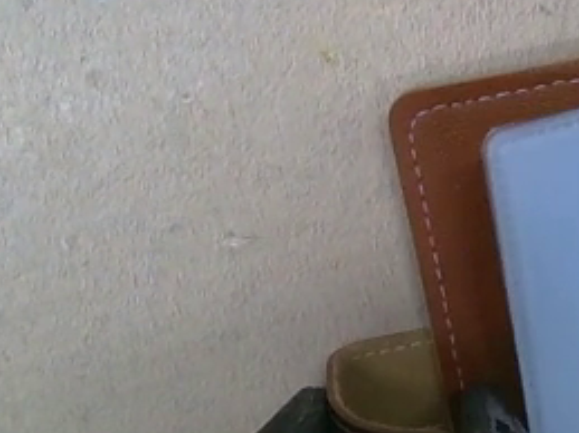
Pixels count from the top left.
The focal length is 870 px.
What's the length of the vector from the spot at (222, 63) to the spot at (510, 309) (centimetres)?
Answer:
6.1 centimeters
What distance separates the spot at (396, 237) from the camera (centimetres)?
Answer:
14.6 centimeters
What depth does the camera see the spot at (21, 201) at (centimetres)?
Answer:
15.0 centimeters
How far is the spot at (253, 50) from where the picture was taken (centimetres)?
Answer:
14.1 centimeters
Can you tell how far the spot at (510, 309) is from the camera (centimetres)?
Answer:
13.9 centimeters
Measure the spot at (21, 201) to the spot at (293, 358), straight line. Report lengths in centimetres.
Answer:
5.1 centimeters
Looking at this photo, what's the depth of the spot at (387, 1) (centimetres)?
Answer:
13.8 centimeters
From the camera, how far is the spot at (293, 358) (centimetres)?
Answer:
15.2 centimeters
